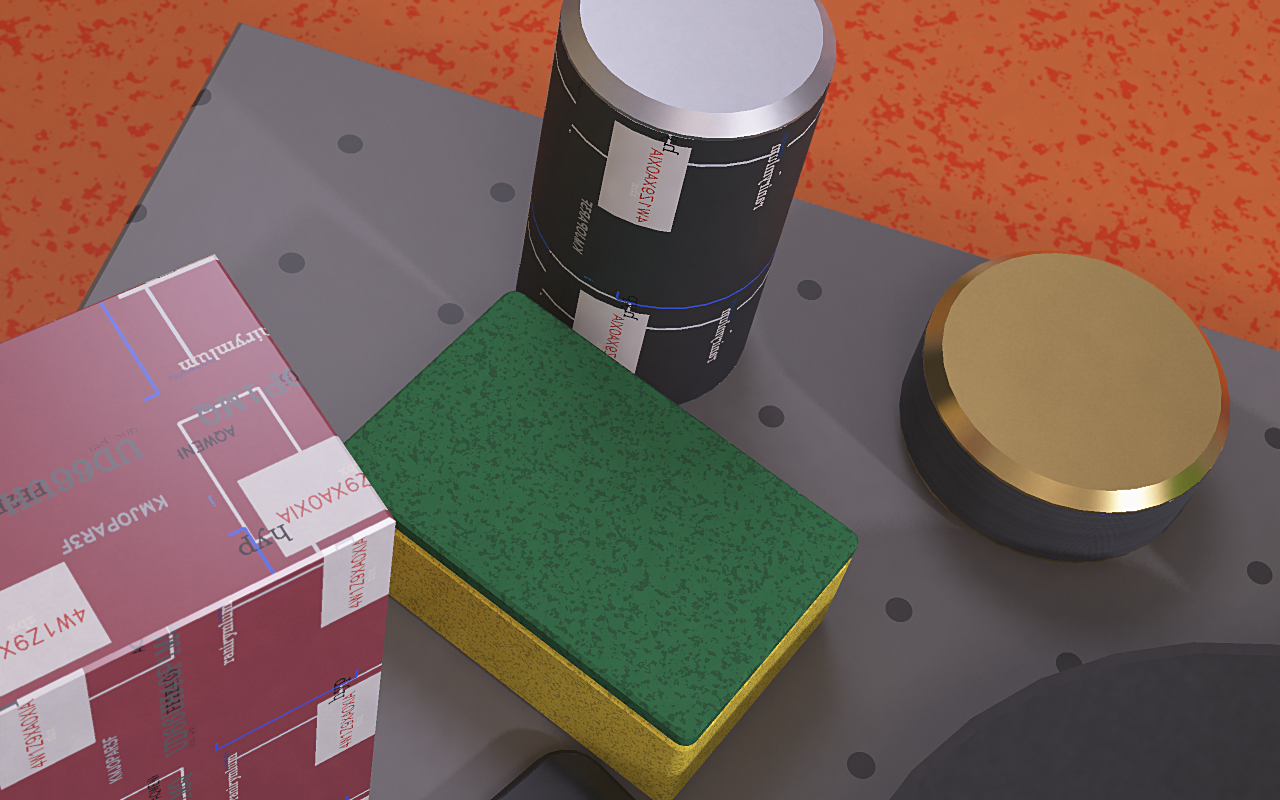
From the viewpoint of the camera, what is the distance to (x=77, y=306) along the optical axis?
129.8cm

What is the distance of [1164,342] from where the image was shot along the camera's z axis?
57.4 cm

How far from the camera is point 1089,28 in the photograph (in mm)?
1562

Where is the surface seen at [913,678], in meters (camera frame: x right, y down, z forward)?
(0.071, 0.072, 0.546)

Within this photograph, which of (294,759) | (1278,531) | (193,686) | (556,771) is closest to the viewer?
(193,686)

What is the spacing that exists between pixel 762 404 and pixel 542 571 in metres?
0.110

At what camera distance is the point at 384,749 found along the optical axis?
514 millimetres

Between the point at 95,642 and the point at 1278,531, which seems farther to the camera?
the point at 1278,531

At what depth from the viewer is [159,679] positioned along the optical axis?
36.2cm

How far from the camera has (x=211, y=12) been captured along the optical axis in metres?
1.446

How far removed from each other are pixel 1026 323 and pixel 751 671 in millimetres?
138

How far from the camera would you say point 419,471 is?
51.1 centimetres

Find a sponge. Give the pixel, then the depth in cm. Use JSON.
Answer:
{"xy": [595, 542], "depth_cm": 50.7}

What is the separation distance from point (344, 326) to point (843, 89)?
3.148 ft

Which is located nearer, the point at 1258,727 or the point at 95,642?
the point at 95,642

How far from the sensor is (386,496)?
50.6cm

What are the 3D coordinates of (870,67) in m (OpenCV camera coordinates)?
(0.165, -0.237, 1.508)
